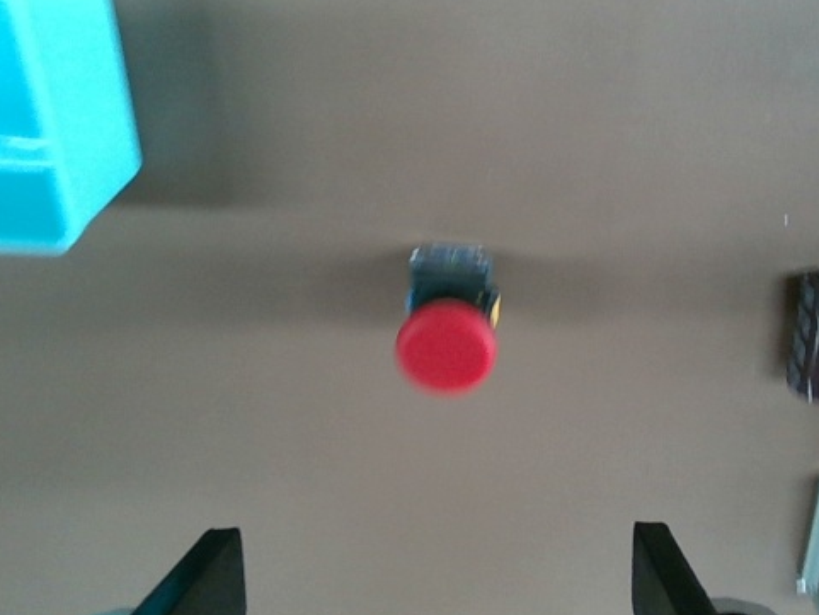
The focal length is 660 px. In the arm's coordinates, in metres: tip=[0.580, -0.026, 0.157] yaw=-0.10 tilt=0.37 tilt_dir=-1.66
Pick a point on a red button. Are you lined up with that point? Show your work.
Red button: pixel (446, 344)
Where the gripper would land: (454, 338)
Error right in the image ≈ -0.003 m
Error up in the image ≈ -0.003 m
Image right, in the arm's axes = (cos(yaw), sin(yaw)) = (cos(-0.10), sin(-0.10)) = (0.995, -0.100)
Image up, in the arm's axes = (-sin(yaw), cos(yaw)) = (0.100, 0.995)
Move = error right * image right + error up * image up = -0.003 * (0.995, -0.100) + (-0.003) * (0.100, 0.995) = (-0.003, -0.003) m
Target = tip + move = (0.580, -0.026) + (-0.003, -0.003) = (0.577, -0.029) m
Length of the move = sqrt((-0.003)^2 + (-0.003)^2) = 0.004 m
Lined up (within 0.02 m)? 0.004 < 0.02, so yes
